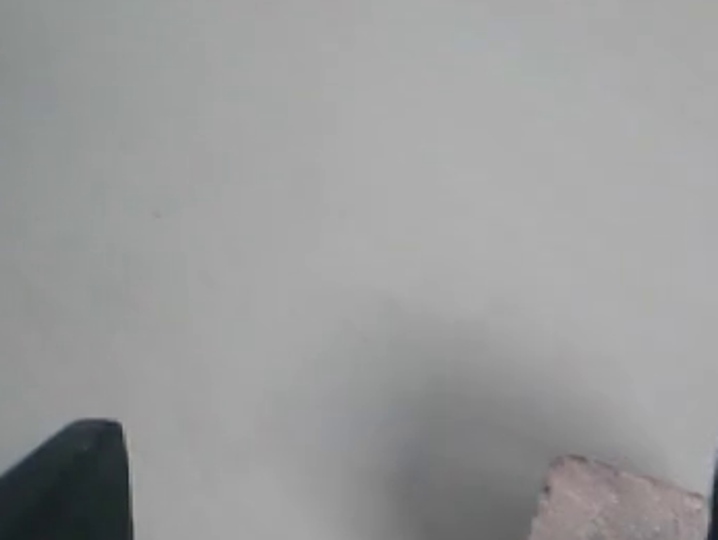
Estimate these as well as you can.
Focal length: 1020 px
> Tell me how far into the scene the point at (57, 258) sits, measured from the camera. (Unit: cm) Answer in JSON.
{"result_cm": 34.3}
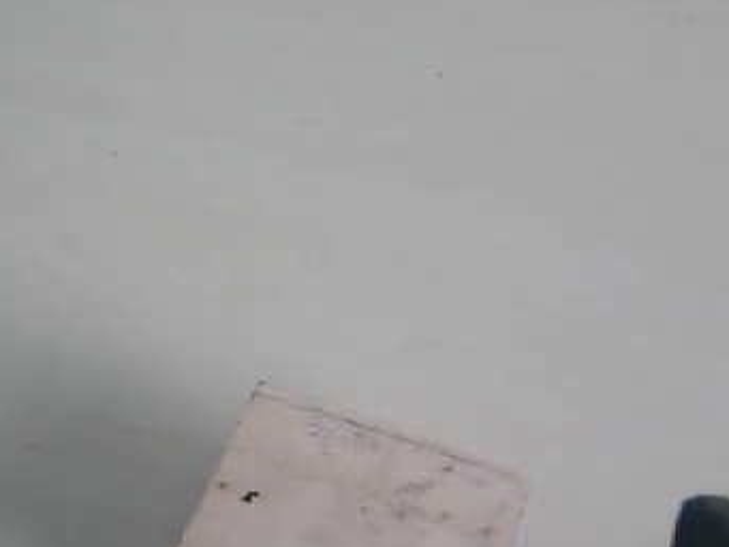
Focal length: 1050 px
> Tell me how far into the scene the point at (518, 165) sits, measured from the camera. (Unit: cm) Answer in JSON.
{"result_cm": 31.3}
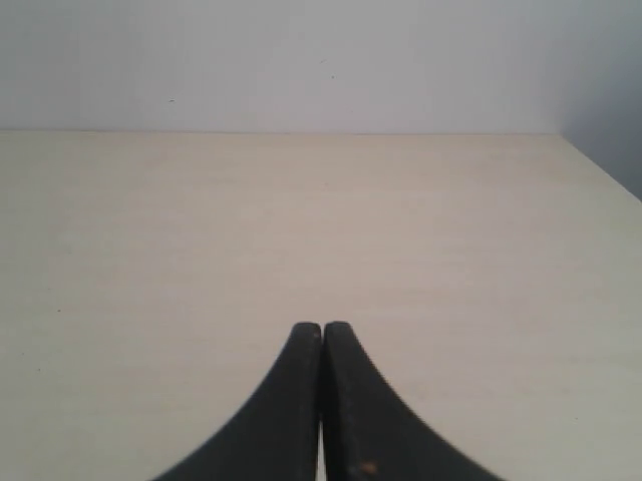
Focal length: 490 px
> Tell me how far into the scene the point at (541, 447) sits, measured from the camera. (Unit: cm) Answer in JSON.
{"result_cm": 29.3}
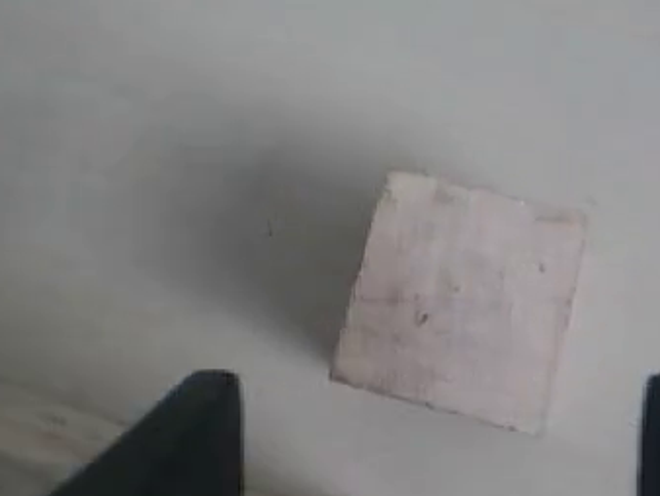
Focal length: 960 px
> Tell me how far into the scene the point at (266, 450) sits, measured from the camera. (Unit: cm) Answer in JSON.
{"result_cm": 21.5}
